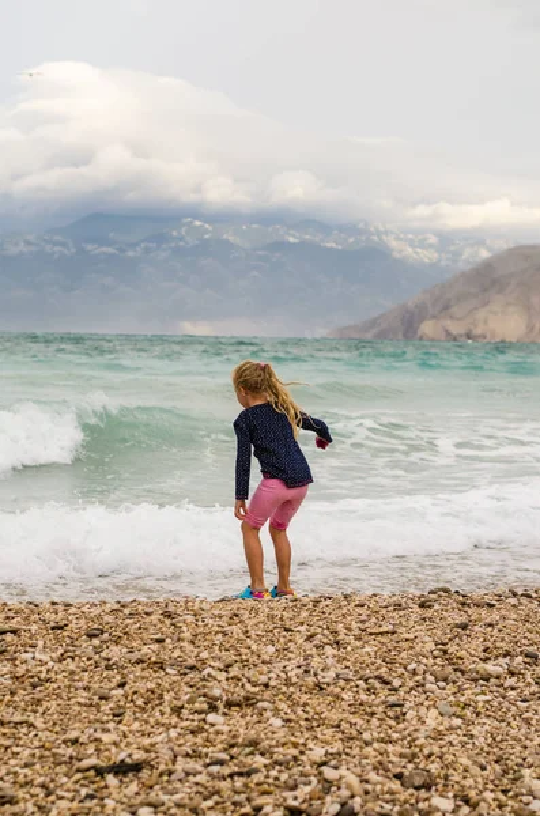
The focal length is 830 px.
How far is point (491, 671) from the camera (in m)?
4.422
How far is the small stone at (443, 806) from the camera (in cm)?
307.2
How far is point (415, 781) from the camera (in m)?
3.200
